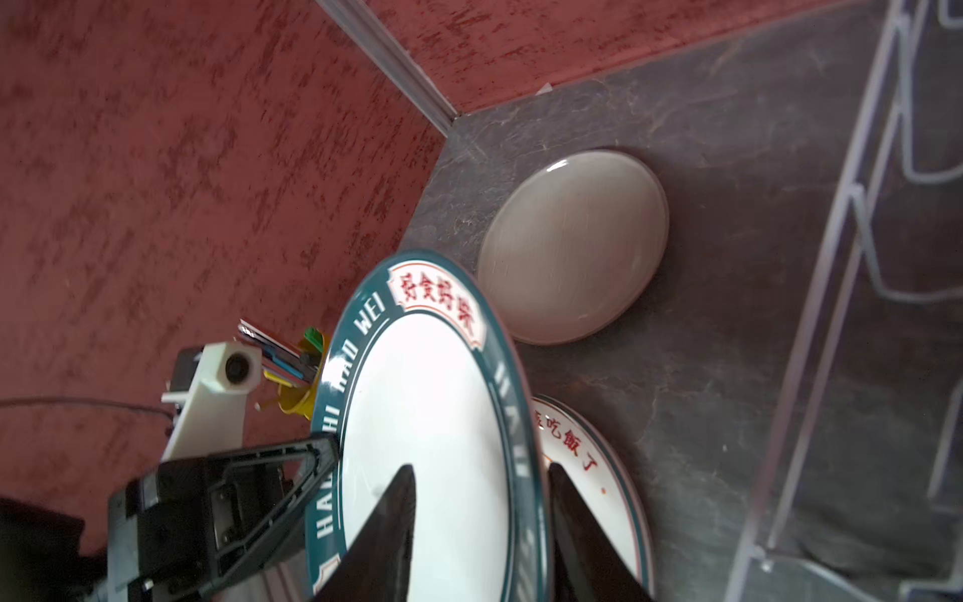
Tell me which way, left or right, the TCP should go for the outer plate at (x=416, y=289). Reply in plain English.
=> The answer is left.
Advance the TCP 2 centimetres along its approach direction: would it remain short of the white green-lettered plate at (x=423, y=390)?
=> yes
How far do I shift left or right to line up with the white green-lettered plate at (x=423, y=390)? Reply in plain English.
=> 2.5 centimetres to the left, approximately.
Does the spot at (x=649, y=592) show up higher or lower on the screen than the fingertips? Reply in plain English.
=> The spot at (x=649, y=592) is lower in the photo.
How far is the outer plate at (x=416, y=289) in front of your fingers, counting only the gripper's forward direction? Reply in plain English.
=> Looks like 7.4 centimetres.
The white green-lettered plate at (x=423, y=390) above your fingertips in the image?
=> Yes.
